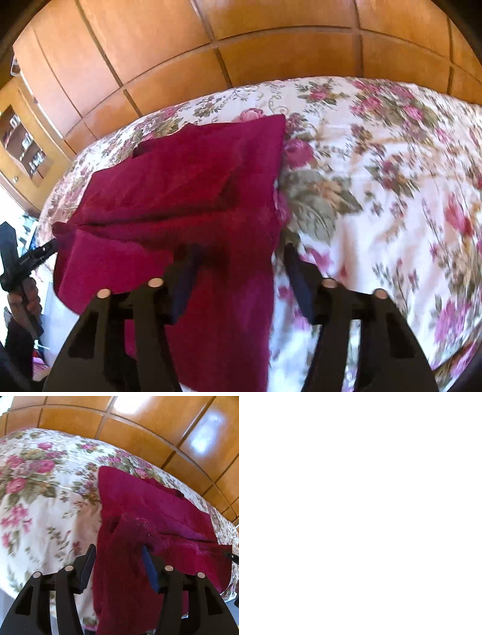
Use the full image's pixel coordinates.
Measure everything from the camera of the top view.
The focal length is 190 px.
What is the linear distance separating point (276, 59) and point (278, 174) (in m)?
0.389

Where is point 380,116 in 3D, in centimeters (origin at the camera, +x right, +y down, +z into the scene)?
(24.0, -14.6, 22.4)

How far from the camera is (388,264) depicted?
11.6 cm

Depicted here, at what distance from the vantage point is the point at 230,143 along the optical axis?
0.227 metres

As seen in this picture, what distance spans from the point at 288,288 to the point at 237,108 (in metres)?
0.319

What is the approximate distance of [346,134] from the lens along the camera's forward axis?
21.8 centimetres

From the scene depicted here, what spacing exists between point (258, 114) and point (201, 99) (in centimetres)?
21.9

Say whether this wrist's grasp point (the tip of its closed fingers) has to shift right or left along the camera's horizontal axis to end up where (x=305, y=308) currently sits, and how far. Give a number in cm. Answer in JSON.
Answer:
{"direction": "right", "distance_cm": 2.8}

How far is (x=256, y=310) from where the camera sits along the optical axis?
0.117 metres

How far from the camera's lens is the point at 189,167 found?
0.230 meters

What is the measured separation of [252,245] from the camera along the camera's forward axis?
14.2 cm

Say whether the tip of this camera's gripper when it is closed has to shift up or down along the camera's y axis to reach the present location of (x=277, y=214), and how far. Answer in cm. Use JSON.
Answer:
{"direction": "up", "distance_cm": 2.4}

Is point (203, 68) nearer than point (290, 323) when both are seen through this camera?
No

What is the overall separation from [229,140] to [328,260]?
0.598ft

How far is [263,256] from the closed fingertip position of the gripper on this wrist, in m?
0.019

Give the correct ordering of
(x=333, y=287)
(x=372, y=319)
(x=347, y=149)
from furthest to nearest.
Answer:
(x=347, y=149) > (x=333, y=287) > (x=372, y=319)

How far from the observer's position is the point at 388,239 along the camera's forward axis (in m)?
0.128

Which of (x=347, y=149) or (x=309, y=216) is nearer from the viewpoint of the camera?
(x=309, y=216)

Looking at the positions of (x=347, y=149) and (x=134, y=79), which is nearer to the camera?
(x=347, y=149)

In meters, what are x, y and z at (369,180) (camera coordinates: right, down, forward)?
(0.143, -0.024, 0.168)

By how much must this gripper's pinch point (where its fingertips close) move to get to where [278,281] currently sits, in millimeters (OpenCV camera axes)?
(31, 31, 15)

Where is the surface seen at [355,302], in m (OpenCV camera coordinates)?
(0.050, 0.044, 0.060)

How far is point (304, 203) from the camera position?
0.175 metres

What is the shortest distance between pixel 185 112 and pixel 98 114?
0.575m

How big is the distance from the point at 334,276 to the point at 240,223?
0.093 meters

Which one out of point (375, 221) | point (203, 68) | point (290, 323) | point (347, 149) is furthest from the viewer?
point (203, 68)

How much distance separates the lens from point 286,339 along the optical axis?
11.4 cm
